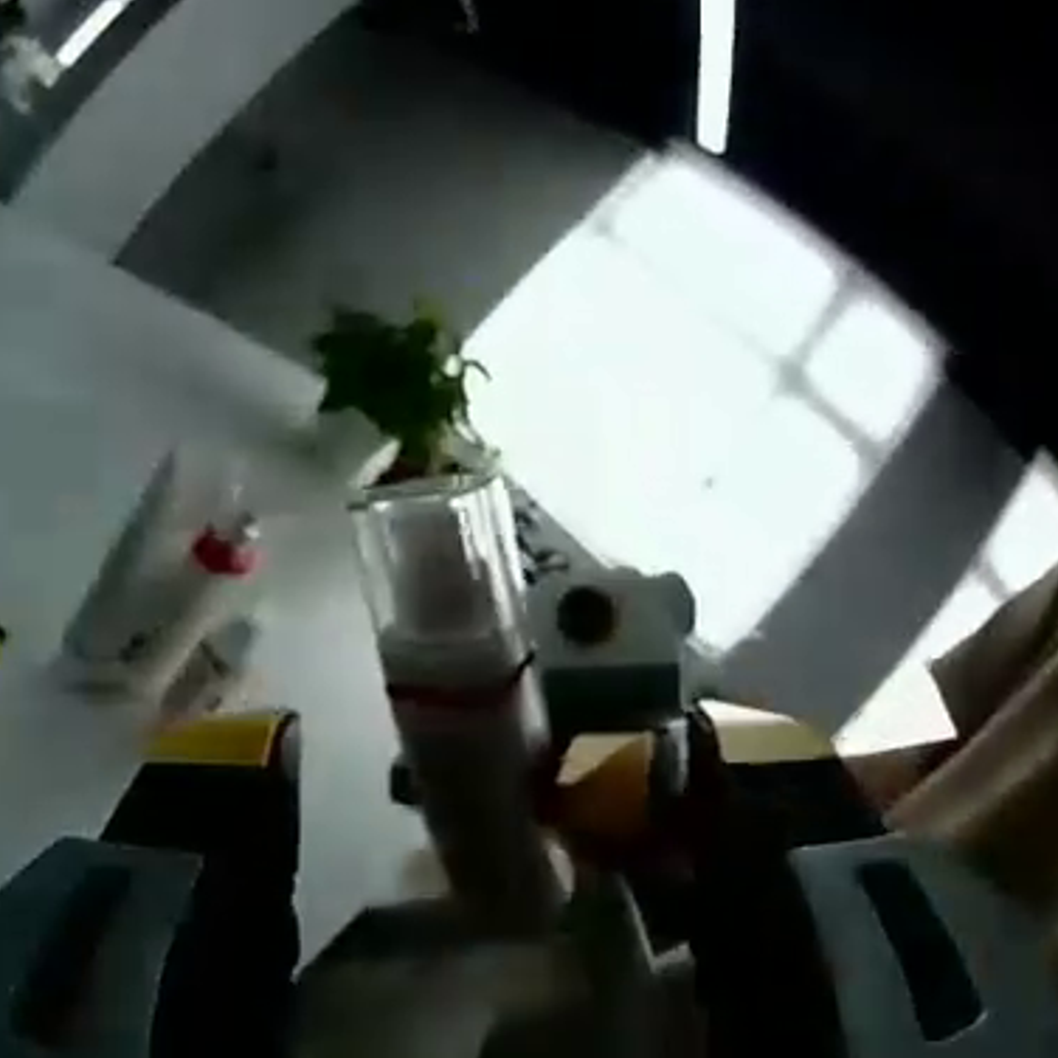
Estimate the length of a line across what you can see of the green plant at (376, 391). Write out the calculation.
Real size ≈ 27.3 cm
Opposite edges: (320, 394), (464, 388)
Size in the image = √((464 − 320)² + (394 − 388)²) = 144 px
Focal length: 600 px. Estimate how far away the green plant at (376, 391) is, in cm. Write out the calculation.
Depth = focal length × real size ÷ size in the image = 600 × 27.3 ÷ 144 = 113.8 cm
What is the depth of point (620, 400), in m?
2.364
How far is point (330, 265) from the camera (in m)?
2.767
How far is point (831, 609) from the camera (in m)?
2.009
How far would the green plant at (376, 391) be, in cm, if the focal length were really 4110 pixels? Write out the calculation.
Depth = focal length × real size ÷ size in the image = 4110 × 27.3 ÷ 144 = 779.2 cm
